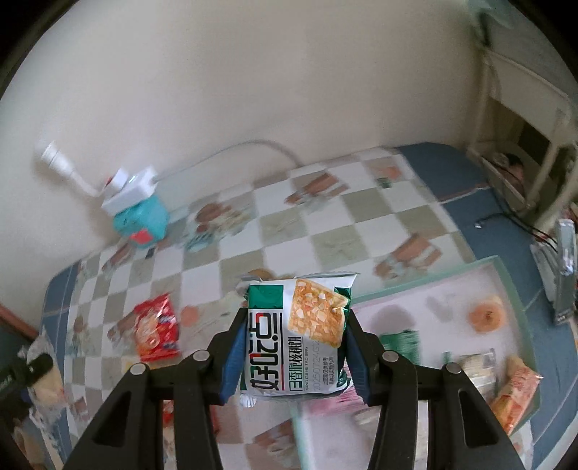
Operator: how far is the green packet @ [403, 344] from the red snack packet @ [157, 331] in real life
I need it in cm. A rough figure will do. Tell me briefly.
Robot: About 28 cm.
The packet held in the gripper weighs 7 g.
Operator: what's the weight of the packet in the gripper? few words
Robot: 7 g
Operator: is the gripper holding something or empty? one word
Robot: holding
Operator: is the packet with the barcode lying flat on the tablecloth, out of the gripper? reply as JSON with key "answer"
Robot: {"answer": "no"}
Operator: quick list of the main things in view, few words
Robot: gripper, snack packets, tray, patterned tablecloth, cables
